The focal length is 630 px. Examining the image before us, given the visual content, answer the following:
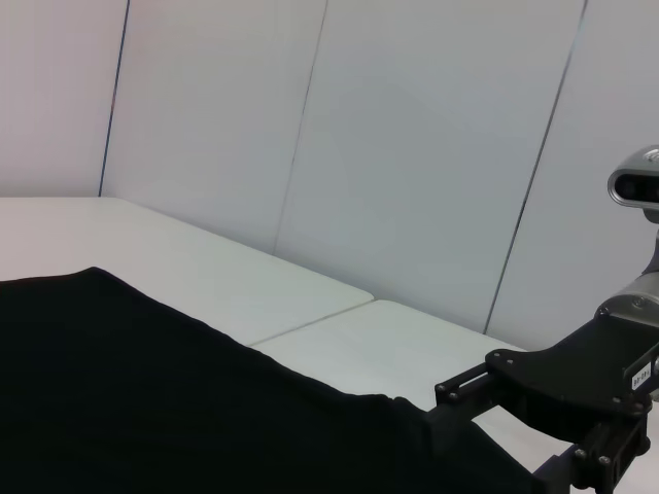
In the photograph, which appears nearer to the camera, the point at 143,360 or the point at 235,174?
the point at 143,360

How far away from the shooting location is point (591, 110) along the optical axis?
32.93 inches

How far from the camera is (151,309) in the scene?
69.5cm

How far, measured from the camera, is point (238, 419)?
0.51 meters

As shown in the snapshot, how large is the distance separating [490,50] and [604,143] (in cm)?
20.0

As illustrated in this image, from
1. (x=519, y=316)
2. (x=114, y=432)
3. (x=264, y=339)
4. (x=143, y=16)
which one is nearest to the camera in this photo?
(x=114, y=432)

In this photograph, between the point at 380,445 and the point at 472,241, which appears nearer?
the point at 380,445

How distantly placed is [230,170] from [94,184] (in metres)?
0.29

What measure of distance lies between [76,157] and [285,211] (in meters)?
0.41

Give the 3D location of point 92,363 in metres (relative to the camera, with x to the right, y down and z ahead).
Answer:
(-0.200, 0.098, 0.549)

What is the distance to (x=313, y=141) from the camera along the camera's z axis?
1.02 meters

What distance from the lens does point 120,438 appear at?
451mm

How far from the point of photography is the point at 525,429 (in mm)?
632

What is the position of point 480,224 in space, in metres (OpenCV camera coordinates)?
(0.231, -0.038, 0.920)

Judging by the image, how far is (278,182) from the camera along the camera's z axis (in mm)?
1059

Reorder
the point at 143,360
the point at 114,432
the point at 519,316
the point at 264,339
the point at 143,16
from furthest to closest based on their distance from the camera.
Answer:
the point at 143,16 → the point at 519,316 → the point at 264,339 → the point at 143,360 → the point at 114,432

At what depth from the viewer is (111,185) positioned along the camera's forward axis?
1218 millimetres

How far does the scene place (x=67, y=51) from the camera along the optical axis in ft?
3.48

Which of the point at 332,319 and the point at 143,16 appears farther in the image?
the point at 143,16

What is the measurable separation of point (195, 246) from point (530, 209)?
512 mm

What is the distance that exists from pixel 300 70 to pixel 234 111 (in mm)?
142

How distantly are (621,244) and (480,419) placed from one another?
0.36 m

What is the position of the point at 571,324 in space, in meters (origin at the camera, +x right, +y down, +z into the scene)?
(0.347, 0.103, 0.879)
